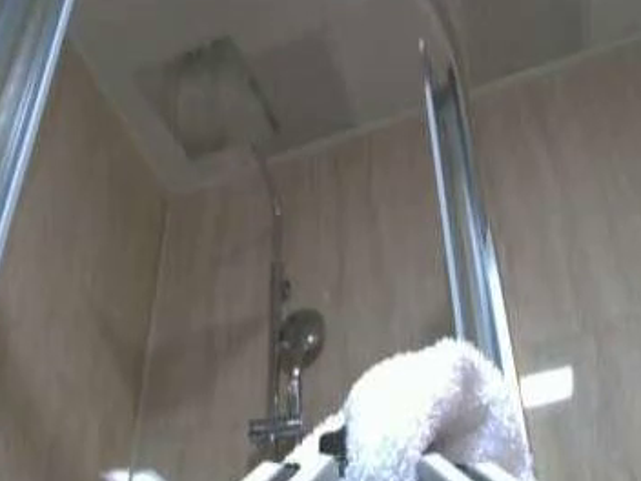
* **lens-to-surface at column 170, row 348 distance (cm):** 131.3
* **camera-to-surface at column 274, row 429 distance (cm):** 110.2
* **dist the surface at column 108, row 472 to the surface at column 128, row 456 (cm):** 6.1
